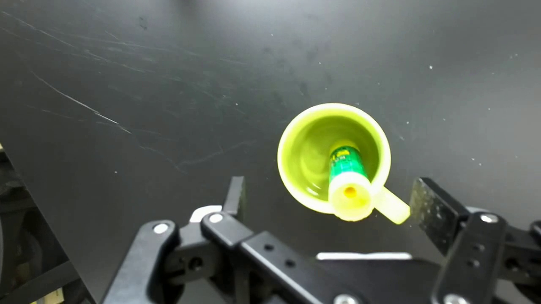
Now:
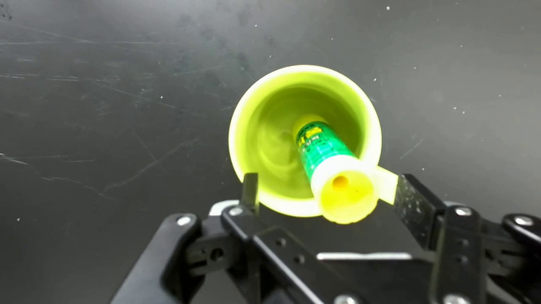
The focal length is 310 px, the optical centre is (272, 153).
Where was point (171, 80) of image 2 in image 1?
[246, 93]
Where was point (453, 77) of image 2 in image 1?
[476, 134]
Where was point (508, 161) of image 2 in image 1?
[513, 216]
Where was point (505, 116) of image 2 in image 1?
[518, 176]
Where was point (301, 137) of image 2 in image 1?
[333, 155]
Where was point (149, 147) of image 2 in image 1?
[219, 140]
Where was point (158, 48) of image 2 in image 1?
[242, 67]
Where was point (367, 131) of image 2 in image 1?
[381, 161]
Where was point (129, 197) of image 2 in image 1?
[196, 174]
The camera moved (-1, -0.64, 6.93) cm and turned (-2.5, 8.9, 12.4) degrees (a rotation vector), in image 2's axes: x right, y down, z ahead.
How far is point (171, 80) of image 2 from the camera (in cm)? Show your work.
Same point in image 1: (246, 93)
Lens distortion: small
Corrected for the turn = (246, 93) rotated by (2.5, -8.9, -12.4) degrees = (182, 90)
Parallax in x = 182 - 171 = 11 px
Pixels from centre = 182 - 272 = -90 px
Depth = (focal length * move right - pixels from centre * move ahead) / parallax = (310 * (-1) - (-90) * 6.93) / 11 = (-310 - (-623.7)) / 11 = 313.7 / 11 = 28.5 cm
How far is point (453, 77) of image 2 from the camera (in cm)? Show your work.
Same point in image 1: (476, 134)
Lens distortion: small
Corrected for the turn = (476, 134) rotated by (2.5, -8.9, -12.4) degrees = (405, 87)
Parallax in x = 405 - 453 = -48 px
Pixels from centre = 405 - 272 = 133 px
Depth = (focal length * move right - pixels from centre * move ahead) / parallax = (310 * (-1) - 133 * 6.93) / (-48) = (-310 - 921.69) / (-48) = -1231.69 / (-48) = 25.7 cm
